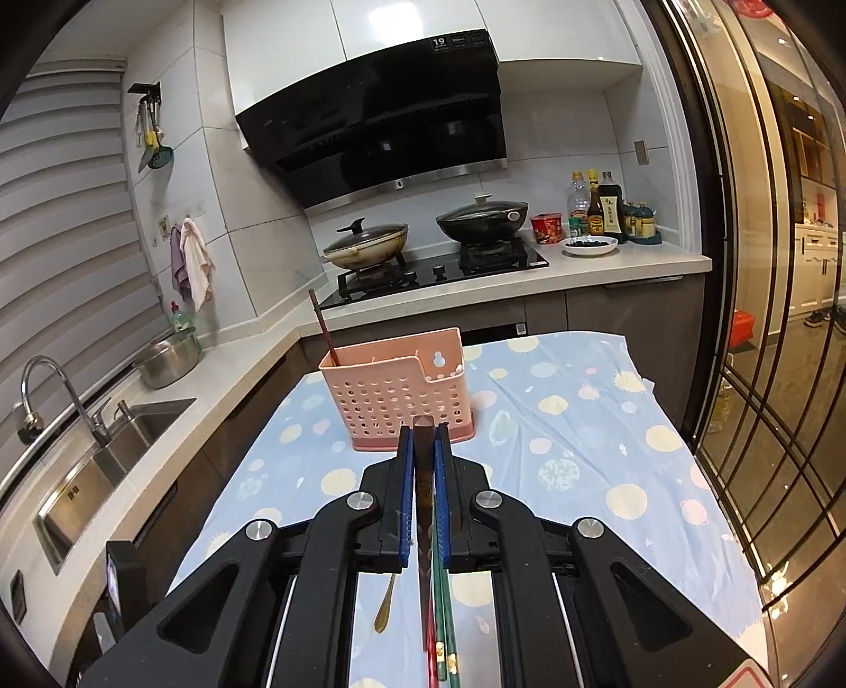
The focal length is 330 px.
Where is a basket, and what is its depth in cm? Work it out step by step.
Pixel: (386, 383)
Edges: (335, 403), (466, 383)
Size in the image = sqrt((466 - 335)^2 + (403 - 383)^2) = 133 px
Physical size: about 17.9 cm
Depth = focal length * physical size / size in the image = 330 * 17.9 / 133 = 44.4 cm
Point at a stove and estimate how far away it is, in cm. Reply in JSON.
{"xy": [439, 271], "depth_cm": 98.1}
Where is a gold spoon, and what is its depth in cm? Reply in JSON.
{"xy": [380, 624], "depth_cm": 23.0}
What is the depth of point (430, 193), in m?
1.26
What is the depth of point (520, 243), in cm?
100.3
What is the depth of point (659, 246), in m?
0.87
